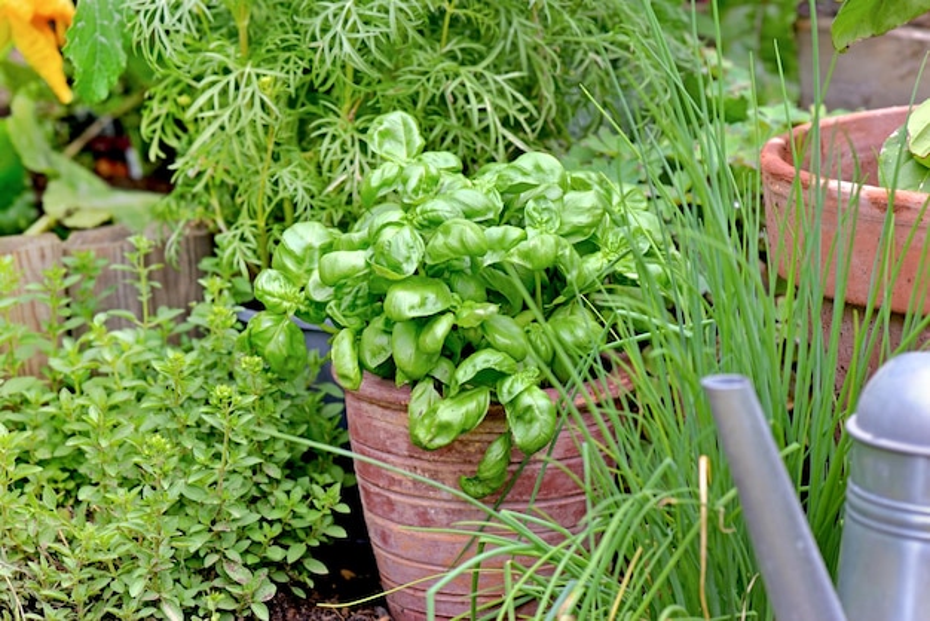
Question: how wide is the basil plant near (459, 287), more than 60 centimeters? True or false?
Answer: False

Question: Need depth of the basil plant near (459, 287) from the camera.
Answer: 1.275 meters

